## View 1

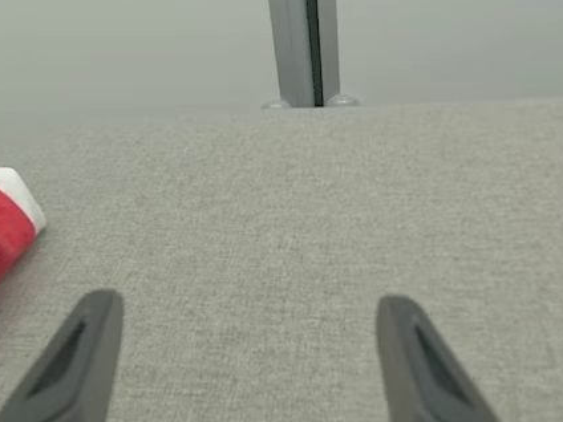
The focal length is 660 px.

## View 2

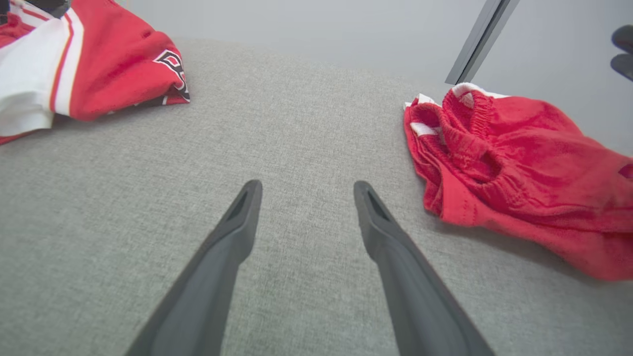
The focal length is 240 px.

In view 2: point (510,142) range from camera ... 18.0 cm
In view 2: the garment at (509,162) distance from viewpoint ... 15.0 cm
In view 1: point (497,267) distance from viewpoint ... 24.0 cm
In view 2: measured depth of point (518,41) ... 54.0 cm
